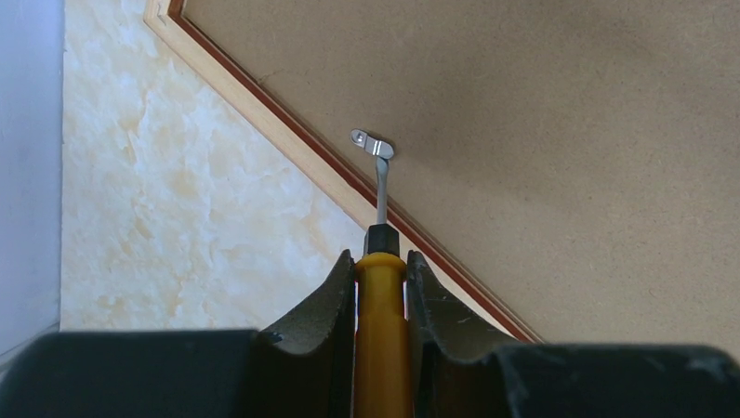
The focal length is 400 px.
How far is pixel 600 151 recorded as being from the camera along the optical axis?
0.146 m

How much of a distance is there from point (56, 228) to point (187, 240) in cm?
19.6

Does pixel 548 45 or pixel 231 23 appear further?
pixel 231 23

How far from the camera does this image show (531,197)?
16.5cm

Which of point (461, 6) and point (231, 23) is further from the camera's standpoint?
point (231, 23)

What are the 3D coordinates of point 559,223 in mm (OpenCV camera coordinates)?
(79, 6, 164)

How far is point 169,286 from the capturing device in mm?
331

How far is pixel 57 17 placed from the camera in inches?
10.58

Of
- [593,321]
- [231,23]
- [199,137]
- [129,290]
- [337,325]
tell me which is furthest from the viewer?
[129,290]

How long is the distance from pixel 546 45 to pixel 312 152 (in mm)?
111

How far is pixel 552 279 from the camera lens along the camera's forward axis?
174mm

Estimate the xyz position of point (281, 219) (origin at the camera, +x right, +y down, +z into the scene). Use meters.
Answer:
(-0.054, 0.006, 0.245)

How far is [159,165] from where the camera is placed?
278 millimetres

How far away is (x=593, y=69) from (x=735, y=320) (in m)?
0.111

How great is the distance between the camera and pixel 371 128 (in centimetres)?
18.6

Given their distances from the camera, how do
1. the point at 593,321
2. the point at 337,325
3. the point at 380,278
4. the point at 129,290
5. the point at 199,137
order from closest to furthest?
the point at 337,325, the point at 380,278, the point at 593,321, the point at 199,137, the point at 129,290

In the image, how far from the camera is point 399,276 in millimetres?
126

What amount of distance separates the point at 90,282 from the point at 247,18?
1.086ft

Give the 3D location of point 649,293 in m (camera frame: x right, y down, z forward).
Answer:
(0.114, 0.035, 0.158)

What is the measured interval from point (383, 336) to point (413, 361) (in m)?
0.011

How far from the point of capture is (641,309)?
0.530ft

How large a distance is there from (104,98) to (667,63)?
1.038 feet

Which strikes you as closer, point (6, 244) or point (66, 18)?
point (66, 18)
